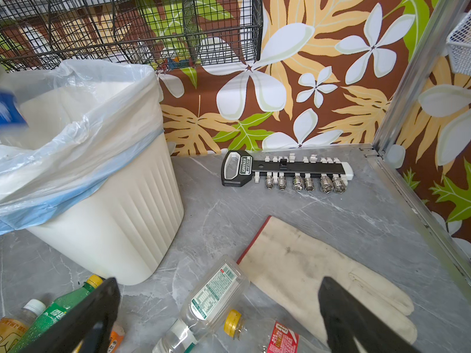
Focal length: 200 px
**Sweeping a vertical line from the image's left edge toward its right, would it reach the beige glove at <286, 261> before the green-labelled bottle at <69, 300>?**
No.

**Which side of the beige glove at <286, 261> is its near side to the gripper, right or left, as the camera sees it?**
Left.

